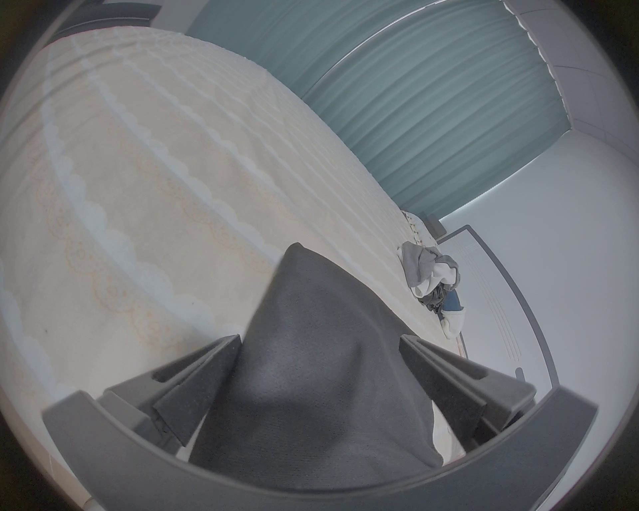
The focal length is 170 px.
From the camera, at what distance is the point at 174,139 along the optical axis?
0.112 metres

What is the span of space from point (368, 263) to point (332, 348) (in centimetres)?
18.5

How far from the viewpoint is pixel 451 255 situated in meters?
1.173

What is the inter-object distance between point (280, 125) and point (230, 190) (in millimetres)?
274

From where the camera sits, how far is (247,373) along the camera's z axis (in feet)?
0.255

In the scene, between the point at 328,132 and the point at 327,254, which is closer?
the point at 327,254

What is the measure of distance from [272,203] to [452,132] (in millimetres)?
1759

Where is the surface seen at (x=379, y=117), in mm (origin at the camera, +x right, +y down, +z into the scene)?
(497, -1119, 1124)

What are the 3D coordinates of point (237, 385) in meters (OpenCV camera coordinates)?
(-0.043, 0.068, 0.073)

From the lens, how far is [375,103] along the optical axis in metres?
1.056

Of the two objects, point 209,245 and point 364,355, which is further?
point 364,355

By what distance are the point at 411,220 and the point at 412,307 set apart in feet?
3.421

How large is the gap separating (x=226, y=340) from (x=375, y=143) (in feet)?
5.377

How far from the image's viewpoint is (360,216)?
1.231ft

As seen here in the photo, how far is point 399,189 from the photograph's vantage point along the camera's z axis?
1.482m

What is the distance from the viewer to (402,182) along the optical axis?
1437 millimetres

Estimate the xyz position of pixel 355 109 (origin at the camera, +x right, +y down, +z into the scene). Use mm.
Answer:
(298, -1176, 1119)

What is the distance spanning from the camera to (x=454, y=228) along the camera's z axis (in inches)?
52.72

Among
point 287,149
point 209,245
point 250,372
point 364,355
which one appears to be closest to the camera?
point 250,372

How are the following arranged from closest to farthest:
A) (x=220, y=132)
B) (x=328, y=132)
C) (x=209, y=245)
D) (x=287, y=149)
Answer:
1. (x=209, y=245)
2. (x=220, y=132)
3. (x=287, y=149)
4. (x=328, y=132)

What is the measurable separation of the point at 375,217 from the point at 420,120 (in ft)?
4.336

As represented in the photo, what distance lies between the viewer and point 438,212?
60.59 inches

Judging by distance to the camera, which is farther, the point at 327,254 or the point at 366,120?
the point at 366,120
